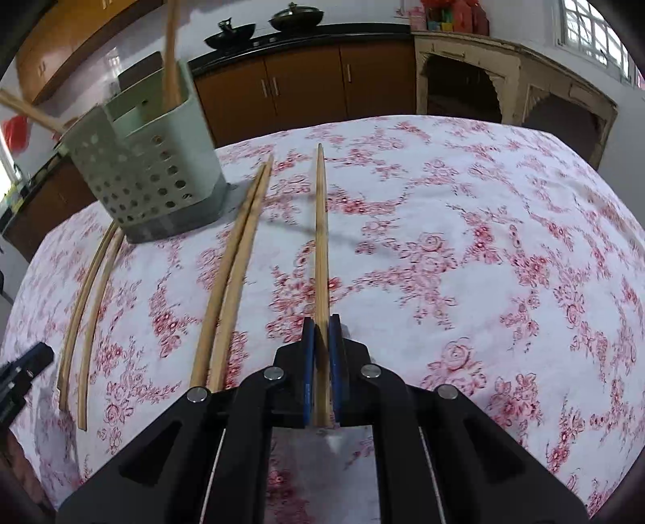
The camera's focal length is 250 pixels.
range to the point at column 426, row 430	6 centimetres
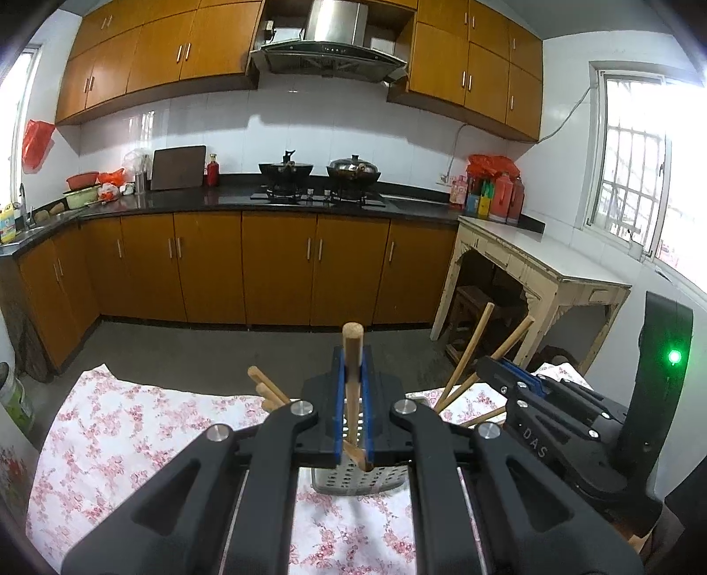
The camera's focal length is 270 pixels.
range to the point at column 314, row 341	156 centimetres
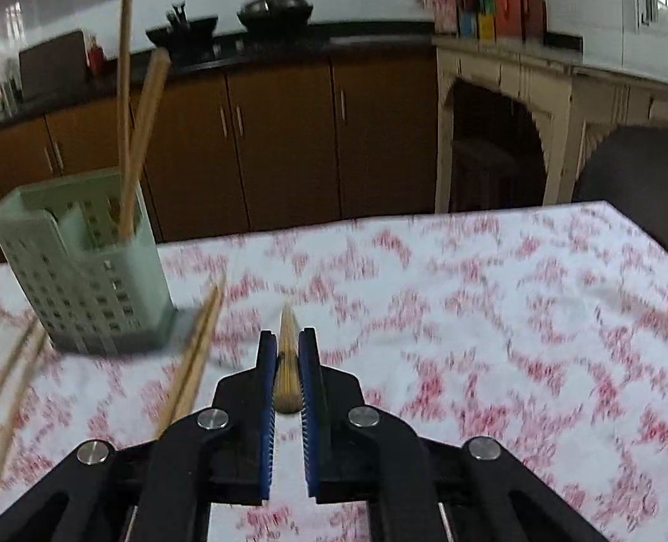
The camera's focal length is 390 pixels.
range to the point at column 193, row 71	118 centimetres
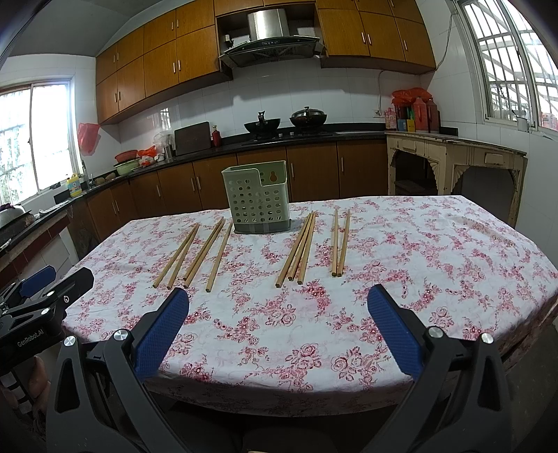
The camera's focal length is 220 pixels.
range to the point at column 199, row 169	162 centimetres
